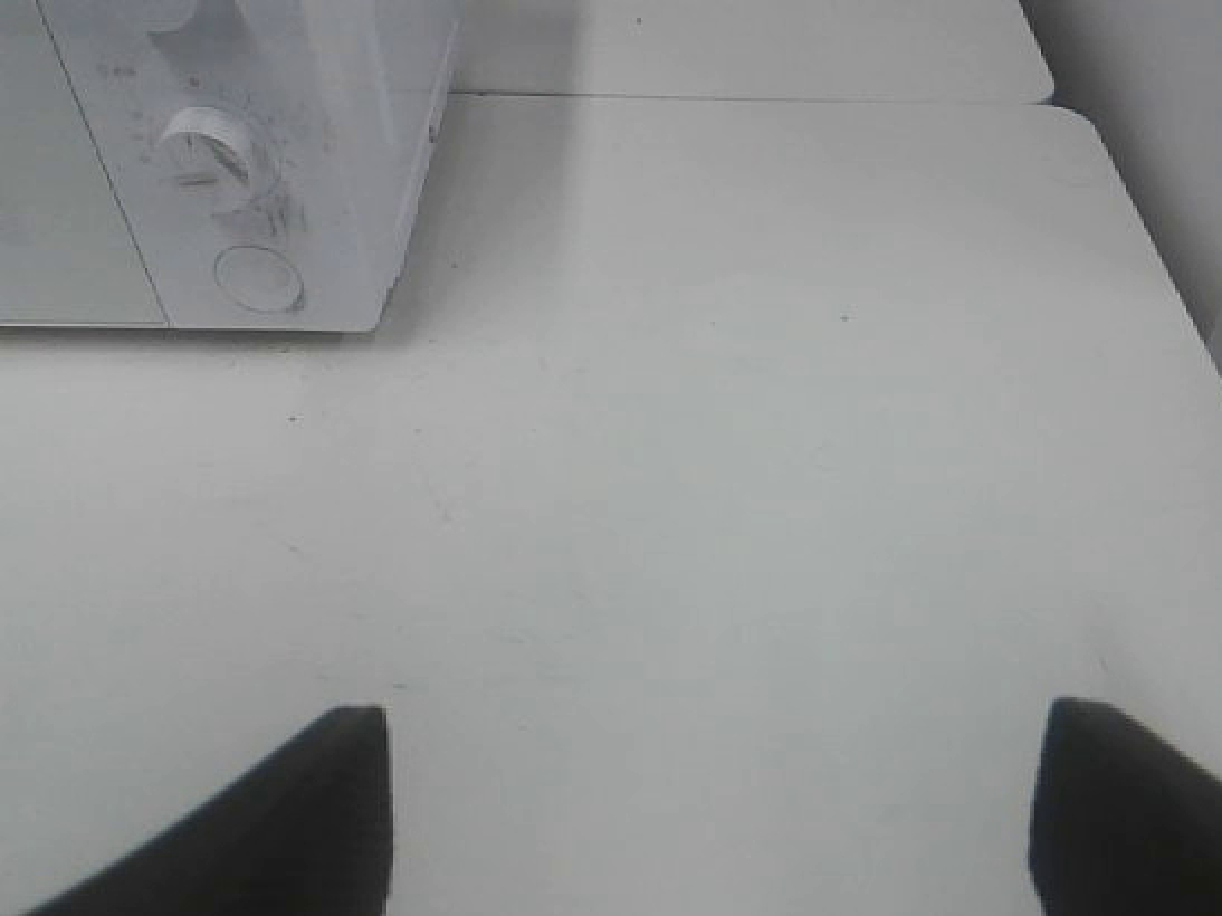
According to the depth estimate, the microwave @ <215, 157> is 426 millimetres from the camera.
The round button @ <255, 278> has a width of 36 millimetres.
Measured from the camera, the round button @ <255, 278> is 488 millimetres away.
